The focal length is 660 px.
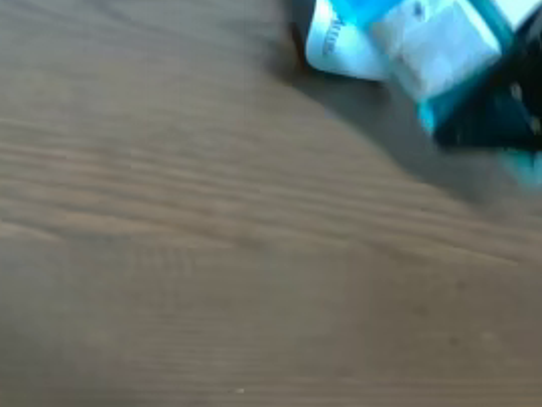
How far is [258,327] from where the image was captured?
300 mm

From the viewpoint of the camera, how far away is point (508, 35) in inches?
13.46

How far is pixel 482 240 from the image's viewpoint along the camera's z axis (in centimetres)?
40.3

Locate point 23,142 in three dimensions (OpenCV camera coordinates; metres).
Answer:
(-0.132, -0.033, 0.348)

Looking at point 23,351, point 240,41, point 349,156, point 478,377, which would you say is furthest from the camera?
point 240,41

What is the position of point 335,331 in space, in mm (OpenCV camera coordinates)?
(31, 61, 311)

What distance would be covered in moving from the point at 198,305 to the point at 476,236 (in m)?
0.192

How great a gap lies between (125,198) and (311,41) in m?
0.215

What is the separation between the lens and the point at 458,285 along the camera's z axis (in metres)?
0.364

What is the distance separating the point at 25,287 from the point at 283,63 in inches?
11.19

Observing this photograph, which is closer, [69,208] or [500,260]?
[69,208]

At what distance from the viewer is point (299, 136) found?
0.429 m

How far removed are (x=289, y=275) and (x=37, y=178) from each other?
13.6cm

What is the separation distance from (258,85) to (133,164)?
13.8cm

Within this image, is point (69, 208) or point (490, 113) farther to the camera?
point (490, 113)

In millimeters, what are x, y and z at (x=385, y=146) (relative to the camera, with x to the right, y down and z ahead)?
(79, -39, 452)

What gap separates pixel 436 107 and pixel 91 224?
20.2 cm

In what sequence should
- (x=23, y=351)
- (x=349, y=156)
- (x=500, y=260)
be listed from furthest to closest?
(x=349, y=156) → (x=500, y=260) → (x=23, y=351)

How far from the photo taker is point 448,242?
39.1cm

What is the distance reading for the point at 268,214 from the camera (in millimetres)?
362

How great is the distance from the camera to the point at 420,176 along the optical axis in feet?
1.430

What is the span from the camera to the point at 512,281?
38.0 cm
